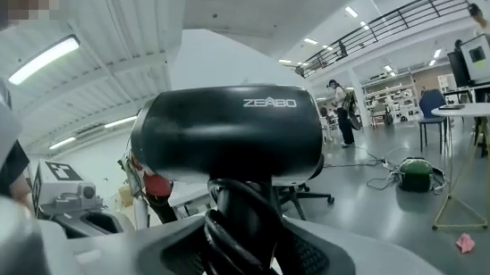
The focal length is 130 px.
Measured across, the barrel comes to 6 centimeters.
